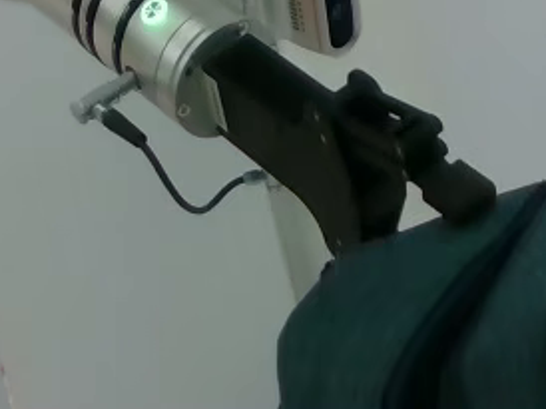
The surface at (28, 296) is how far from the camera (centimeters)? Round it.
144 centimeters
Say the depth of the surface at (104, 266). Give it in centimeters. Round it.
145 centimeters
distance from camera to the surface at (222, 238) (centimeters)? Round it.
146 centimeters
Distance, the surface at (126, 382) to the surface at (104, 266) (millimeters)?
146 millimeters
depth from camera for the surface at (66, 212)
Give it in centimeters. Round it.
144 centimeters
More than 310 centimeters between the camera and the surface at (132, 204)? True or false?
false
